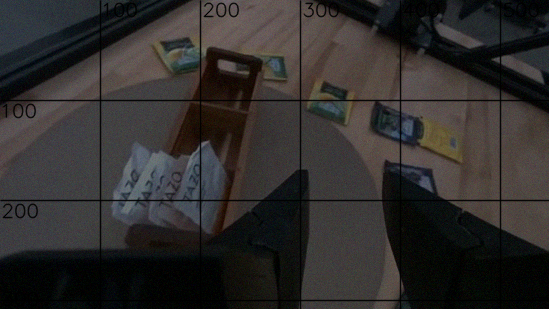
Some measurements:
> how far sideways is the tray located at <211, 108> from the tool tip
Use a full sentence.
The lateral shift required before the jaws line up with the tray located at <211, 108> is 12.8 centimeters to the left.
